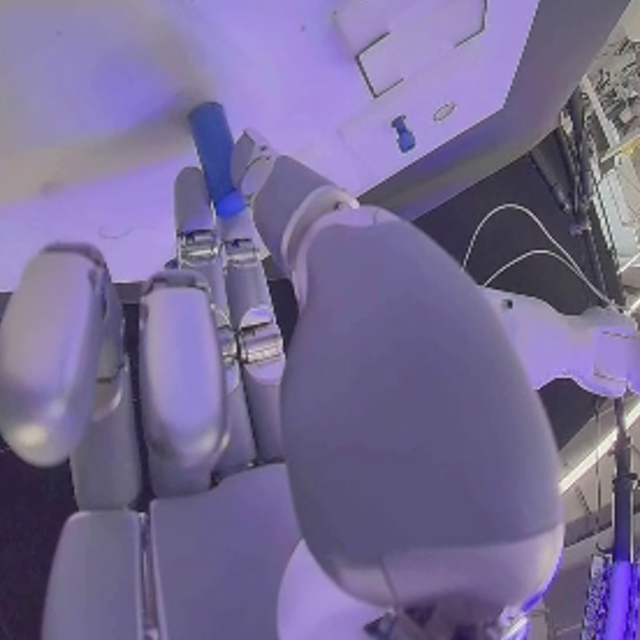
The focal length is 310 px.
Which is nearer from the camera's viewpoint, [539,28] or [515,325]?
[539,28]

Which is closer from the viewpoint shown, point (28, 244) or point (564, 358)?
point (28, 244)

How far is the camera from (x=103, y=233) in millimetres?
179

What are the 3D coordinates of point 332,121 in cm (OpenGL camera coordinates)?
(0.9, 10.3, -18.8)

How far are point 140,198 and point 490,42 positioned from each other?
0.820 feet

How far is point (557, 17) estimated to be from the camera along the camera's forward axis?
0.520ft

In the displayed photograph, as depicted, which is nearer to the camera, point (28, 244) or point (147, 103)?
point (147, 103)

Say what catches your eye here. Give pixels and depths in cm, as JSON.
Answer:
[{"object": "small blue peg", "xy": [212, 158], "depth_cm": 11.9}]

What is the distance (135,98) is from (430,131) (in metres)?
0.249

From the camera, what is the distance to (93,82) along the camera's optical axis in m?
0.086

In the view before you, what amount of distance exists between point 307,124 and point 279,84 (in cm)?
4.4

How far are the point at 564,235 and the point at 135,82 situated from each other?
2.857ft

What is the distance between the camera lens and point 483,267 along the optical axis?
677mm

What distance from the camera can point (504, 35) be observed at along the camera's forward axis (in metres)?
0.163

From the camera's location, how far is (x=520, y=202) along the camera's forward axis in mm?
651

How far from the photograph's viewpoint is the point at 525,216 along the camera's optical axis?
0.650 meters

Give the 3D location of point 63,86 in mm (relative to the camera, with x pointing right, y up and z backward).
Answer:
(-96, 67, -79)

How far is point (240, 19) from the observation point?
9.5 cm
